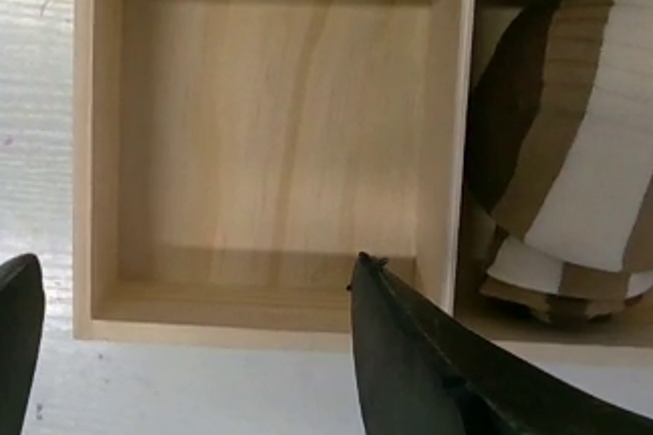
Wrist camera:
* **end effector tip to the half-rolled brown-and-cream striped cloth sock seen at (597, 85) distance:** 138 millimetres
